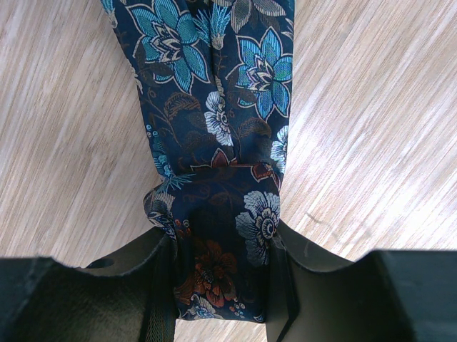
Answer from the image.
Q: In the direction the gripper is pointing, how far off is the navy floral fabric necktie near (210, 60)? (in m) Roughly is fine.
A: approximately 0.04 meters
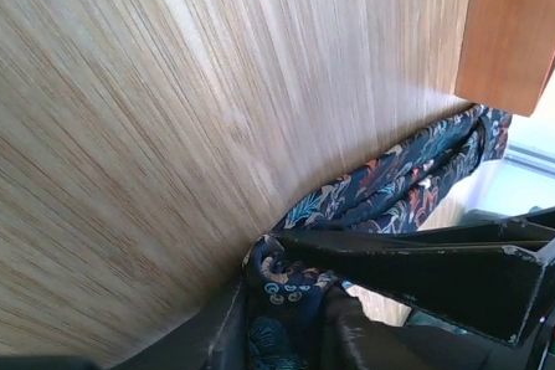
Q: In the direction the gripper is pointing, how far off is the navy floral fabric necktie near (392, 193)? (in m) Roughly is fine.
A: approximately 0.09 meters
